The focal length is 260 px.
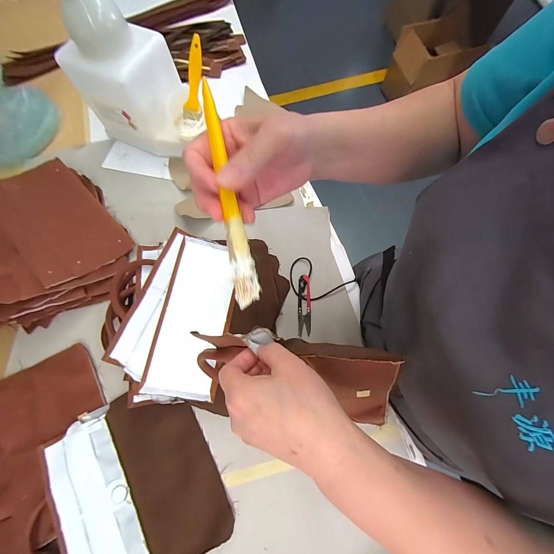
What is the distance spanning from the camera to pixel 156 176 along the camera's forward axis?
55.0 centimetres

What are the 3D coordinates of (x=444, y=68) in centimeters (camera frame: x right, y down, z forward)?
(90.6, -113.0, 141.7)

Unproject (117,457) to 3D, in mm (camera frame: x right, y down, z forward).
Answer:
(-245, 278, 403)

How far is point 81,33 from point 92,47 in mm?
19

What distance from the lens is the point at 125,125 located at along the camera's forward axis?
1.691 ft

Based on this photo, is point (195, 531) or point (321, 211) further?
point (321, 211)

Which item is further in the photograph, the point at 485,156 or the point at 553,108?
the point at 485,156

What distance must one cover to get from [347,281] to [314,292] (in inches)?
2.56

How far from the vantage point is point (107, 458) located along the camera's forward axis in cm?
40.1

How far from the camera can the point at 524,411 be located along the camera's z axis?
5.88 inches

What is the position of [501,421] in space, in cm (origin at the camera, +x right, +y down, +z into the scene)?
(13.6, 8.7, 15.8)

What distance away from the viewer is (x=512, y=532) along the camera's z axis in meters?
0.170

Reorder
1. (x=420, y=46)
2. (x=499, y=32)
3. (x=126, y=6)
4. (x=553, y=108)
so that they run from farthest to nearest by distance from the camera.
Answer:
(x=499, y=32) → (x=420, y=46) → (x=126, y=6) → (x=553, y=108)

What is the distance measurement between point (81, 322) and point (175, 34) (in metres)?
0.705

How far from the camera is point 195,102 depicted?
1.661 feet

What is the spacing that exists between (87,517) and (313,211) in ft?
1.967

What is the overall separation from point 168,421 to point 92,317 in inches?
8.83

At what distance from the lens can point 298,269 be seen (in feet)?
1.601

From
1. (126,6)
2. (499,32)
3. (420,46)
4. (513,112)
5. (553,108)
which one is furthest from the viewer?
(499,32)

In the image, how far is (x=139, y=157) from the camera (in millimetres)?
565

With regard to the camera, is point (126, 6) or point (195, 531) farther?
point (126, 6)

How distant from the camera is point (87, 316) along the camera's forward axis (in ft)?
1.517

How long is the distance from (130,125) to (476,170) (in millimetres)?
576
